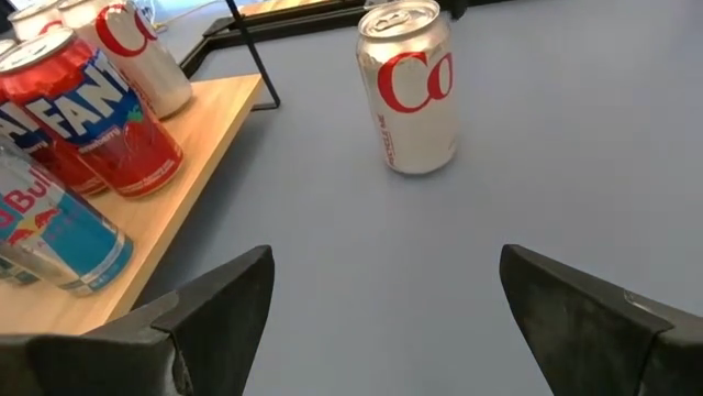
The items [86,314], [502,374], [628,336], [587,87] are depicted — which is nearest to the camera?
[628,336]

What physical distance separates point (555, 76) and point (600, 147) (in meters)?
0.120

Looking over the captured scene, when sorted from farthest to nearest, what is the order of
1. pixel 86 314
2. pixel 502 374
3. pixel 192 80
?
pixel 192 80
pixel 86 314
pixel 502 374

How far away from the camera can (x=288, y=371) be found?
237 mm

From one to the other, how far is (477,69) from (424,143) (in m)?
0.194

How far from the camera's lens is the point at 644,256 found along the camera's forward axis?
0.234m

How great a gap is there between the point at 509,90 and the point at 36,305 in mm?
461

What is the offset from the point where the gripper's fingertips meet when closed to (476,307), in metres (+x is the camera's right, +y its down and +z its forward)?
(0.071, 0.052, 0.127)

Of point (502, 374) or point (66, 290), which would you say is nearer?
point (502, 374)

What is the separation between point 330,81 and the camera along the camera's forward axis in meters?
0.483

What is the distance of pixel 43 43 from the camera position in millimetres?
235

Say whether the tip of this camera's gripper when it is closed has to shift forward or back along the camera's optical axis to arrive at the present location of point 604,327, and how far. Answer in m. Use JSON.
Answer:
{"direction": "back", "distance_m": 0.042}

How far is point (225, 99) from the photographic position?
393 mm

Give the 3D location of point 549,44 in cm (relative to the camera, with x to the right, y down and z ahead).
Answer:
(23.6, -19.0, 42.7)

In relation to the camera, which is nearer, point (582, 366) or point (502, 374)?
point (582, 366)

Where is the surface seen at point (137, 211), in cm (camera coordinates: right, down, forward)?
(-18.0, 0.8, 29.3)

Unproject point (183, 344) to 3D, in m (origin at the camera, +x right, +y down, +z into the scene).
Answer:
(-0.029, 0.025, 0.061)

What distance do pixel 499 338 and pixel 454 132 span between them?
171 millimetres

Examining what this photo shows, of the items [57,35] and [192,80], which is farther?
[192,80]

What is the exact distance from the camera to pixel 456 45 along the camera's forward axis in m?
0.476

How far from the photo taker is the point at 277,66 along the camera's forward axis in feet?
1.807

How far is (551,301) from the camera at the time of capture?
8.2 cm

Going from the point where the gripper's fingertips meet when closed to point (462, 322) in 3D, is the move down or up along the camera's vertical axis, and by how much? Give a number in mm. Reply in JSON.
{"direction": "down", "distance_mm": 60}

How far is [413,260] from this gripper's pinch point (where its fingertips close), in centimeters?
16.8

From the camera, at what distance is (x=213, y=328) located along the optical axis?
0.230ft

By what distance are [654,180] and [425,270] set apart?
190 mm

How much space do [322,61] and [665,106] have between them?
41.3cm
